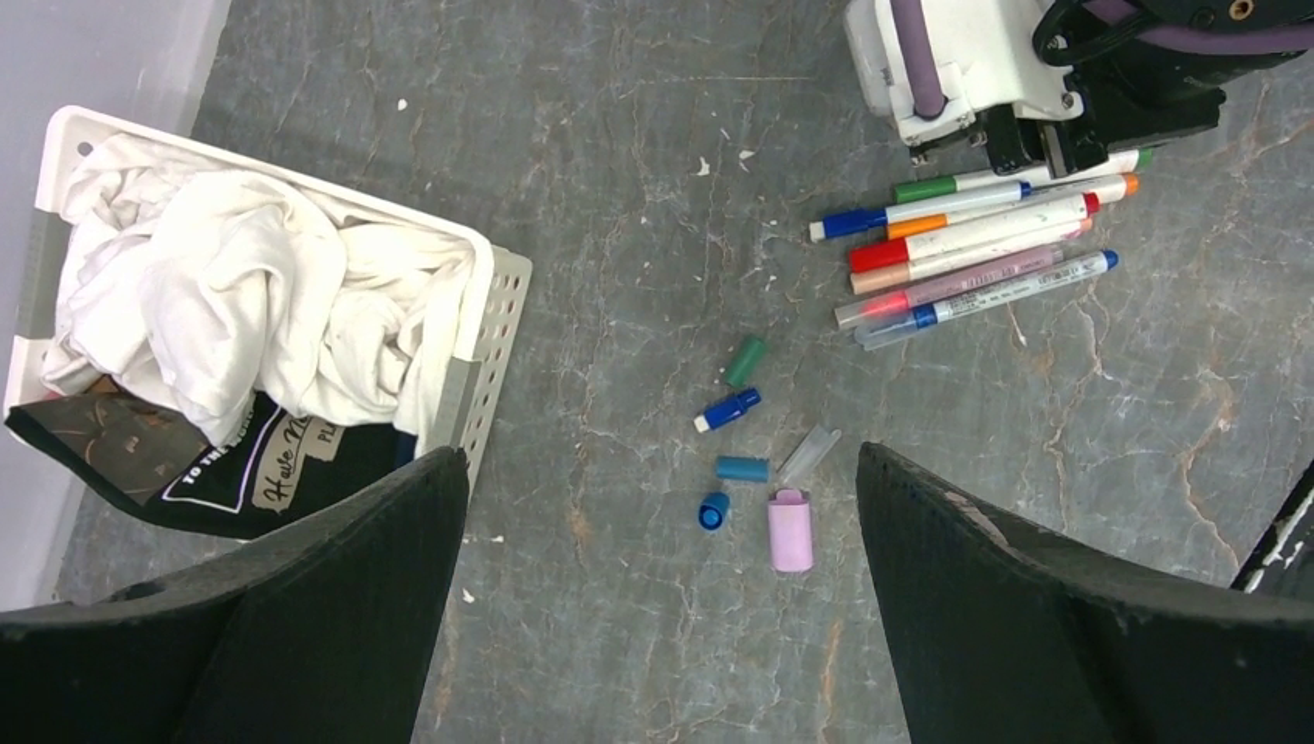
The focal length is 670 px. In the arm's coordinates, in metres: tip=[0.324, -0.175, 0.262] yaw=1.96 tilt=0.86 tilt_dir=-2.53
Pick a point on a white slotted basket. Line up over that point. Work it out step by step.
White slotted basket: at (79, 127)
Spot straight below the gripper: (771, 382)
Error right in the picture: about -0.390 m
Error up in the picture: about 0.153 m
Picture right, in the arm's axes = (cos(yaw), sin(yaw)) = (cos(1.96), sin(1.96)) = (-0.379, 0.925)
Picture up, in the arm's axes = (-sin(yaw), cos(yaw)) = (-0.925, -0.379)
Move = error right * picture right + error up * picture up = -0.390 * (-0.379, 0.925) + 0.153 * (-0.925, -0.379) = (0.006, -0.419) m
Target = tip + move = (0.324, -0.175) + (0.006, -0.419) = (0.330, -0.594) m
Length of the move = sqrt(0.006^2 + (-0.419)^2) = 0.419 m
Lined up before moving (within 0.02 m)? 0.419 >= 0.02, so no
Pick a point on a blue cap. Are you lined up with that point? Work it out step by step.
Blue cap: at (713, 510)
Spot straight below the gripper: (771, 382)
Error right in the picture: about -0.029 m
Error up in the picture: about -0.070 m
Picture right, in the arm's axes = (cos(yaw), sin(yaw)) = (cos(1.96), sin(1.96)) = (-0.379, 0.925)
Picture up, in the arm's axes = (-sin(yaw), cos(yaw)) = (-0.925, -0.379)
Move = error right * picture right + error up * picture up = -0.029 * (-0.379, 0.925) + (-0.070) * (-0.925, -0.379) = (0.076, 0.000) m
Target = tip + move = (0.324, -0.175) + (0.076, 0.000) = (0.400, -0.175) m
Length of the move = sqrt(0.076^2 + 0.000^2) = 0.076 m
Lined up (within 0.02 m)? 0.076 >= 0.02, so no
